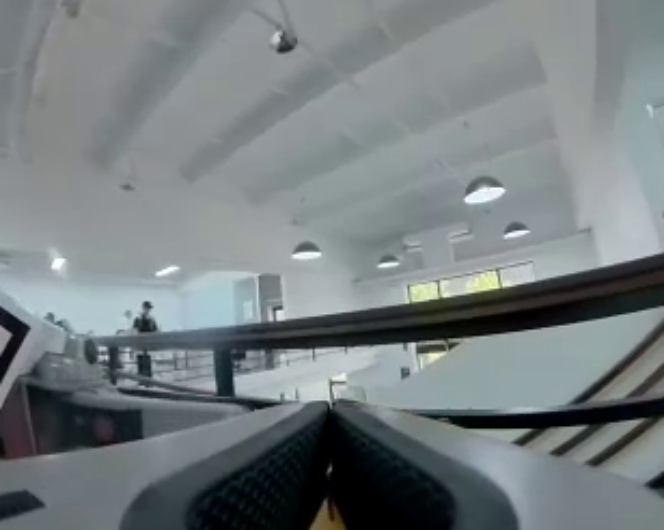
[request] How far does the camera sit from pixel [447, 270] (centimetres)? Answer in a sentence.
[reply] Measured from the camera, pixel [447, 270] is 606.4cm away.
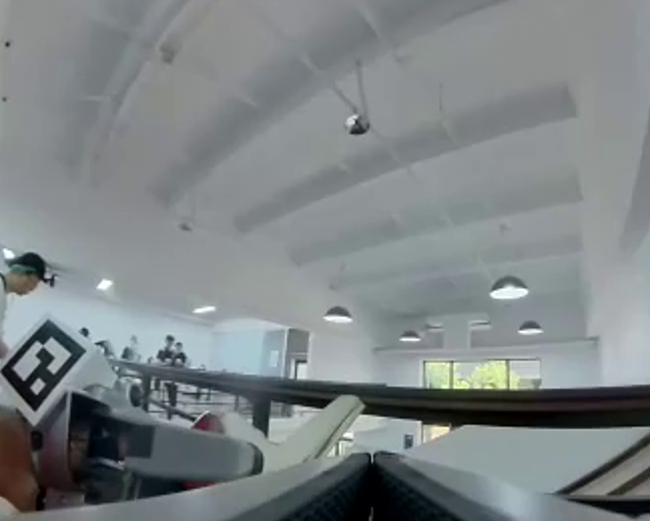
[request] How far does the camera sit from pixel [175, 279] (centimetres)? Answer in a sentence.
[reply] Measured from the camera, pixel [175, 279] is 498.7cm away.
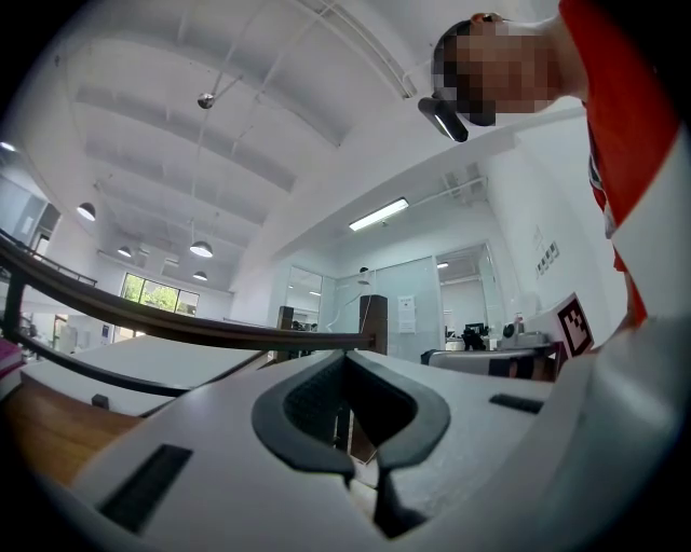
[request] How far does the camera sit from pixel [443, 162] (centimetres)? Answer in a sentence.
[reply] Measured from the camera, pixel [443, 162] is 100.2cm away.
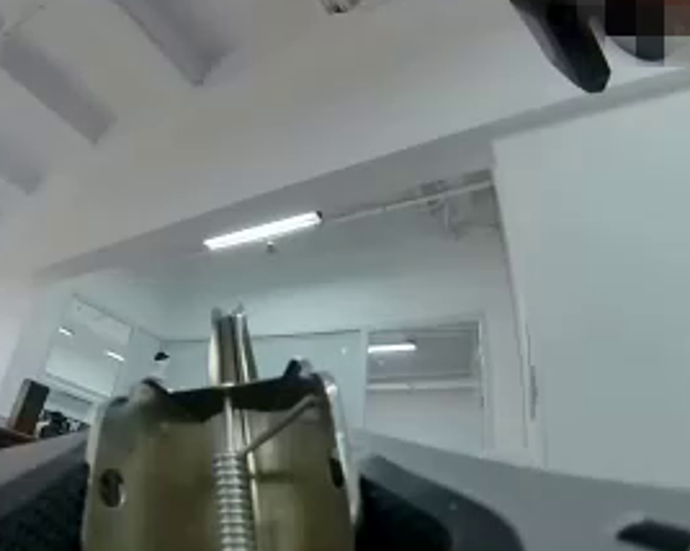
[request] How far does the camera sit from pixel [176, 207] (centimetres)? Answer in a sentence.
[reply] Measured from the camera, pixel [176, 207] is 196.5cm away.
